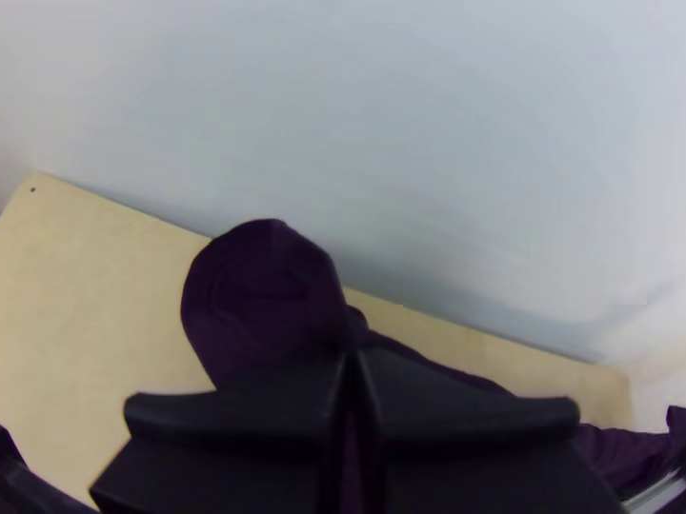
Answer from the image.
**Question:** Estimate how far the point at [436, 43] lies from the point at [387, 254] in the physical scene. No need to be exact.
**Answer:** 9 inches

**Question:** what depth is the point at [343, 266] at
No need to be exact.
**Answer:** 14 inches

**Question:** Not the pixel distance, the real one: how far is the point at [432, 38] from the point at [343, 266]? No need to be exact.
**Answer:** 10 inches

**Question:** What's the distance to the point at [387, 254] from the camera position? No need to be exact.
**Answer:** 14 inches

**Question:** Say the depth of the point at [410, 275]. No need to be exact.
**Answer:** 15 inches

